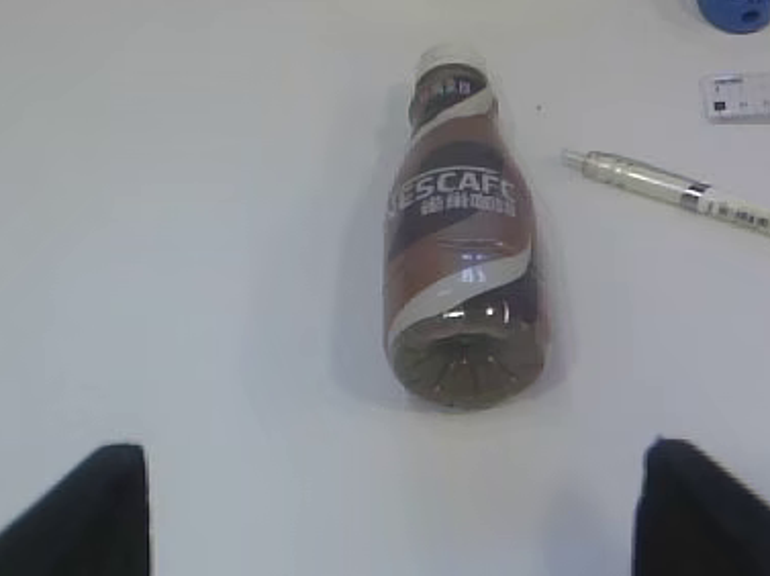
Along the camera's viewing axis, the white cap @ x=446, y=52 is 43 cm out.
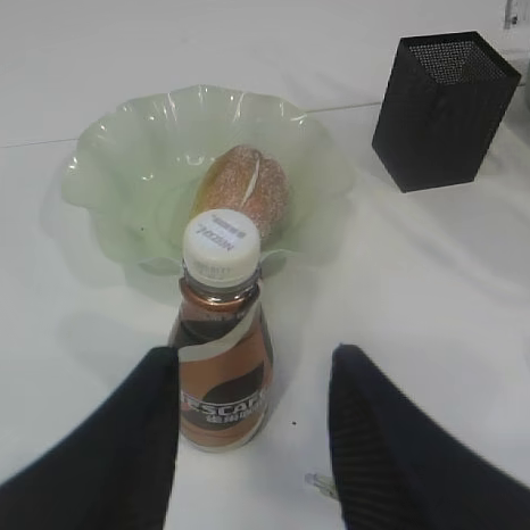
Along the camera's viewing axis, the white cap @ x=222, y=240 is 23 cm out.
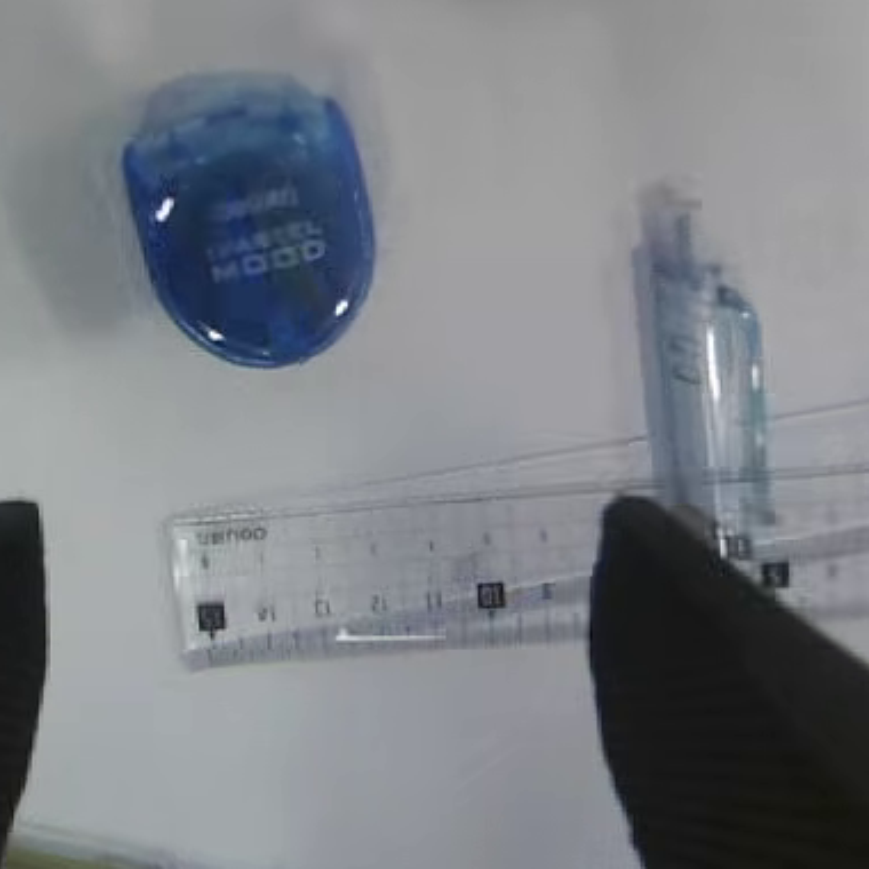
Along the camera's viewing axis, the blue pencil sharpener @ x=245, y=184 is 17 cm out.
